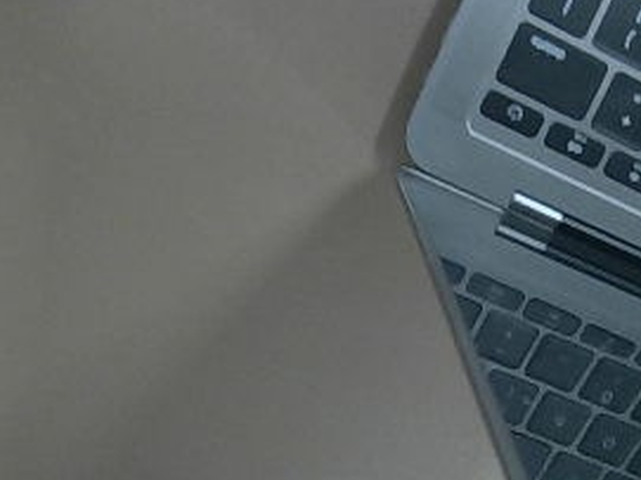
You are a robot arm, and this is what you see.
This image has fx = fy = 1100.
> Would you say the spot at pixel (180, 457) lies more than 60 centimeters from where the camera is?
no
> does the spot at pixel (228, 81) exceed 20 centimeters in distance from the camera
yes
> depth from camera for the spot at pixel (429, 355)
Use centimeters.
30.5 centimeters
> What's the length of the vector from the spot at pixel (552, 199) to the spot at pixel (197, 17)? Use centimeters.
10.0 centimeters
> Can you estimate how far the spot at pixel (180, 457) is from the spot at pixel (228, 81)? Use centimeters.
10.1 centimeters
